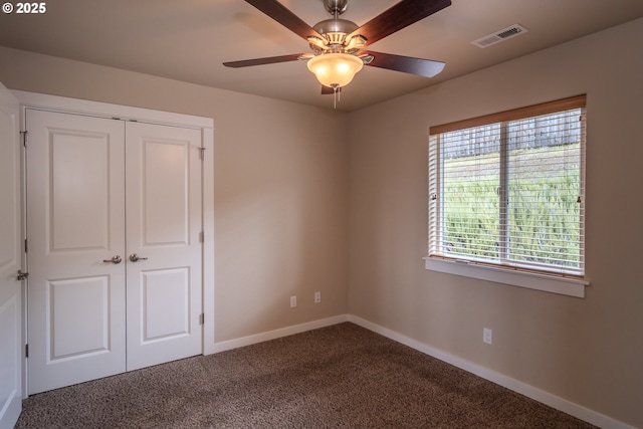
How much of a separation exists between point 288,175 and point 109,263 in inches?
73.6

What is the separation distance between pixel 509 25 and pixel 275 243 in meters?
2.72

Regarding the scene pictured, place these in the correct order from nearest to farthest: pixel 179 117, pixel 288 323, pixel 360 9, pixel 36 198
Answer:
pixel 360 9, pixel 36 198, pixel 179 117, pixel 288 323

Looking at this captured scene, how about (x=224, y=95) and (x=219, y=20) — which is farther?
(x=224, y=95)

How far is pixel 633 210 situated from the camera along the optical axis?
84.7 inches

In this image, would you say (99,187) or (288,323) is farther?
(288,323)

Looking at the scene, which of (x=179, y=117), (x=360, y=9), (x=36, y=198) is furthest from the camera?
(x=179, y=117)

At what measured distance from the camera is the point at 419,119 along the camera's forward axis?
343 centimetres

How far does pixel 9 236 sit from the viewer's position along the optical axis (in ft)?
7.23

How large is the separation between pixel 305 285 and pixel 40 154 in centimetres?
266

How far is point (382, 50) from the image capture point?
2.54 m

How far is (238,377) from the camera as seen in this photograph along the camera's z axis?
290cm

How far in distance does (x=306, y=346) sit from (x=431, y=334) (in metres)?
1.22

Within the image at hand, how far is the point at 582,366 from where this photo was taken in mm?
2354

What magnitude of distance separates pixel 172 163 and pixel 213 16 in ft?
4.79

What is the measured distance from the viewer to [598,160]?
2.29 m

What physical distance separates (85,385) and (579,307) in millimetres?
3648

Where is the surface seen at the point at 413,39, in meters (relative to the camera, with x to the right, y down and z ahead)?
(0.61, -1.16, 2.35)

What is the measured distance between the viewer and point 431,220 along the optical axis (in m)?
3.38

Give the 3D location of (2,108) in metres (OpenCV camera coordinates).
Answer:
(-1.89, -0.63, 2.10)

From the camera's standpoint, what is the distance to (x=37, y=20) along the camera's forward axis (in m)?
2.13

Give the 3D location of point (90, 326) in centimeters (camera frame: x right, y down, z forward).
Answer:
(-184, 89, 282)
